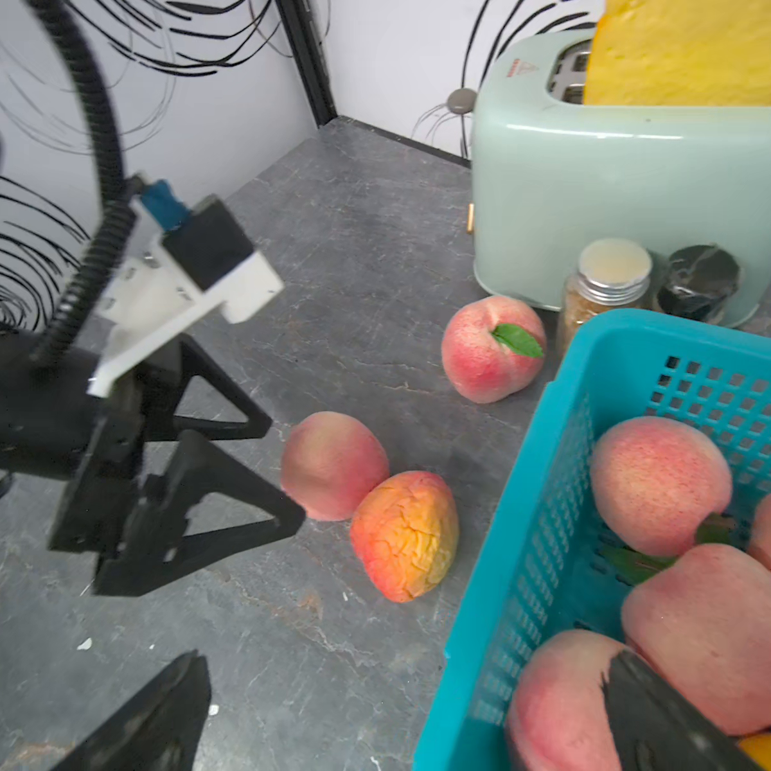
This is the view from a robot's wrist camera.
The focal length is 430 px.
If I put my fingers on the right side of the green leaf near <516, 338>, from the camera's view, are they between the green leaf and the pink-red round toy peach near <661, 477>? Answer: Yes
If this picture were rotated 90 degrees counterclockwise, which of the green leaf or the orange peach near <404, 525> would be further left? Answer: The green leaf
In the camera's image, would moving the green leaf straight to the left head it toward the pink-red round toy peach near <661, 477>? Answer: No
